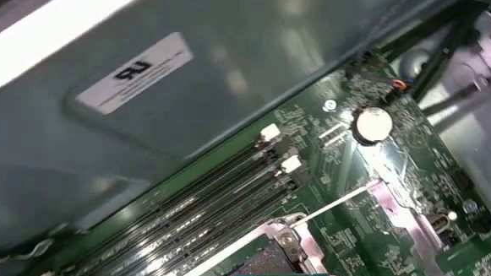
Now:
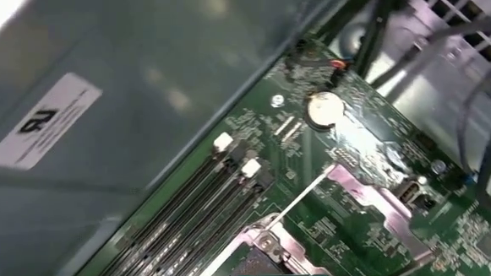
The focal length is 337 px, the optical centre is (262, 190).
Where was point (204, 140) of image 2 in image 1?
[249, 126]
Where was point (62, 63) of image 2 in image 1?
[176, 21]
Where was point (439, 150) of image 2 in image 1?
[474, 191]
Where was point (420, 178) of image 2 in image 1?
[450, 213]
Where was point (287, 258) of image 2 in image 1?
[303, 259]
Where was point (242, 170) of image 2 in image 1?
[282, 164]
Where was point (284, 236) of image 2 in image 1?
[305, 237]
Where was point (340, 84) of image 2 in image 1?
[394, 104]
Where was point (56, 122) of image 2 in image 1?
[145, 76]
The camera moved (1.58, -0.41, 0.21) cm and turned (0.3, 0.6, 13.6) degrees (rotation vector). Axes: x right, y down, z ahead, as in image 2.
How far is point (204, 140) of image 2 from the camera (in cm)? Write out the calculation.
Same point in image 1: (249, 126)
Lens distortion: small
Corrected for the turn = (249, 126) rotated by (-0.3, -0.6, -13.6) degrees = (231, 133)
Parallax in x = 231 - 204 = 27 px
Pixels from centre = 231 - 262 = -31 px
Depth = (focal length * move right - pixels from centre * move ahead) / parallax = (337 * 1.58 - (-31) * 0.21) / 27 = (532.46 - (-6.51)) / 27 = 538.97 / 27 = 20.0 cm
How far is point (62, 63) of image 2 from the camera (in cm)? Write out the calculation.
Same point in image 1: (176, 21)
Lens distortion: small
Corrected for the turn = (176, 21) rotated by (-0.3, -0.6, -13.6) degrees = (135, 48)
Parallax in x = 135 - 62 = 73 px
Pixels from centre = 135 - 262 = -127 px
Depth = (focal length * move right - pixels from centre * move ahead) / parallax = (337 * 1.58 - (-127) * 0.21) / 73 = (532.46 - (-26.67)) / 73 = 559.13 / 73 = 7.7 cm
